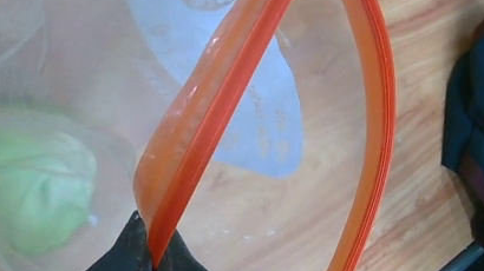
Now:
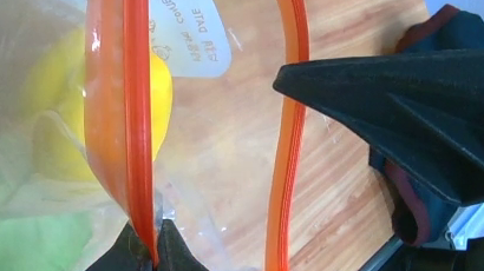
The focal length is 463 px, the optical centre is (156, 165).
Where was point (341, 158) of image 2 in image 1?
[407, 158]
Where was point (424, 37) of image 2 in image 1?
out of view
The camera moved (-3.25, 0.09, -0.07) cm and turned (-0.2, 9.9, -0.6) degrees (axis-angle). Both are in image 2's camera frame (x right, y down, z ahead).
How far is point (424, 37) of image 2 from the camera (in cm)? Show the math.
Same point in image 1: out of view, so can't triangulate
Depth: about 54.1 cm
